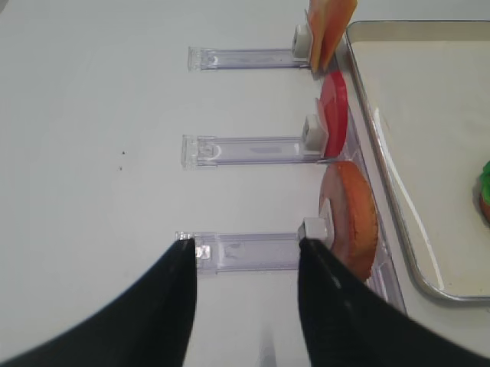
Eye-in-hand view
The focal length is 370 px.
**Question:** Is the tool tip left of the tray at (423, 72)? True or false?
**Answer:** True.

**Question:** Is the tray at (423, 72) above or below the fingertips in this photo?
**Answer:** The tray at (423, 72) appears above the fingertips in the photo.

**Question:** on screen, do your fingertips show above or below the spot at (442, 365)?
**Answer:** The fingertips appear above the spot at (442, 365) in the shot.

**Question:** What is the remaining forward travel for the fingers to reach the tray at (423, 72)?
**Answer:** About 37.4 cm along the axis.

